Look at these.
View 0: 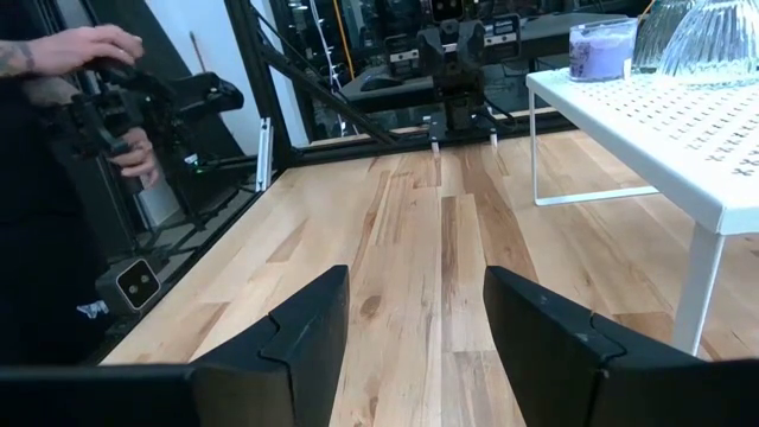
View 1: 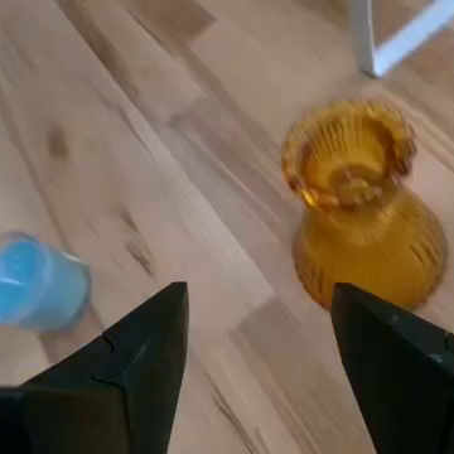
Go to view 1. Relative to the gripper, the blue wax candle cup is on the left.
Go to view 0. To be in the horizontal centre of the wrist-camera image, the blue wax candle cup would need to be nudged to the left.
